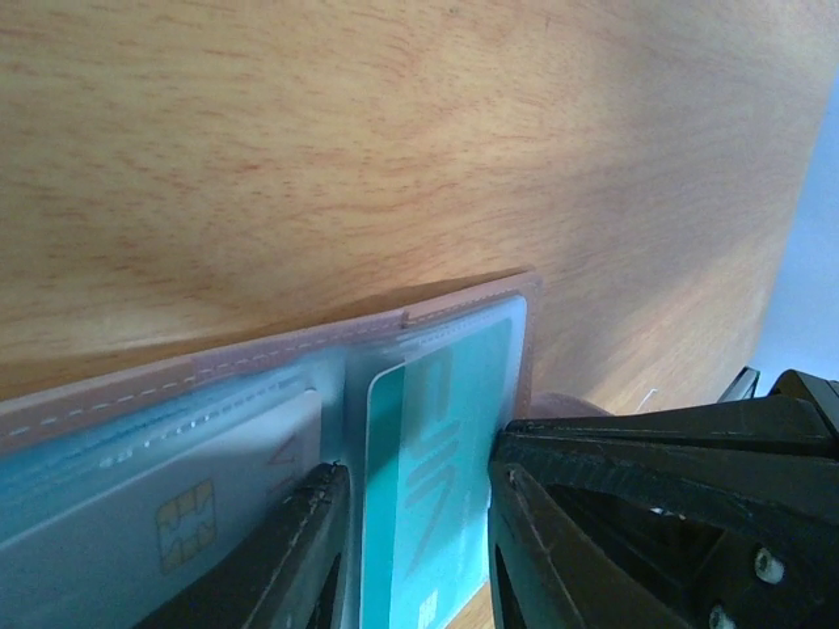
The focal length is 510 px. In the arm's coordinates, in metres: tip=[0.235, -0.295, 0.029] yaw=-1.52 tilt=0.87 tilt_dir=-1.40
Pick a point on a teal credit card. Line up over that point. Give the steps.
Teal credit card: pixel (438, 406)
Spot straight below the gripper: (385, 472)
Error right in the picture ≈ 0.018 m
Error up in the picture ≈ 0.007 m
Picture right, in the arm's axes = (cos(yaw), sin(yaw)) = (cos(-1.52), sin(-1.52)) = (0.051, -0.999)
Picture up, in the arm's axes = (-sin(yaw), cos(yaw)) = (0.999, 0.051)
Move = error right × picture right + error up × picture up = 0.018 × (0.051, -0.999) + 0.007 × (0.999, 0.051) = (0.008, -0.018) m
Goal = tip + move = (0.235, -0.295) + (0.008, -0.018) = (0.243, -0.313) m
Distance to move = √(0.008² + (-0.018)²) = 0.01970 m
Lined up already (within 0.02 m)? 0.01970 < 0.02, so yes
